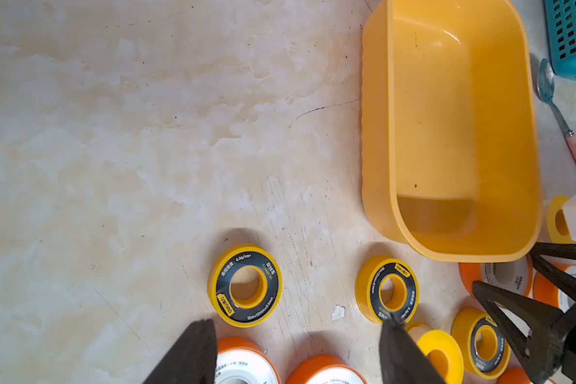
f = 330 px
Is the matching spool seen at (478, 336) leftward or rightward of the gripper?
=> right
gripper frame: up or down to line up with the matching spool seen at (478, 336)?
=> down
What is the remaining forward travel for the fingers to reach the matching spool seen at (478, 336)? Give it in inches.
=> approximately 5.7 inches
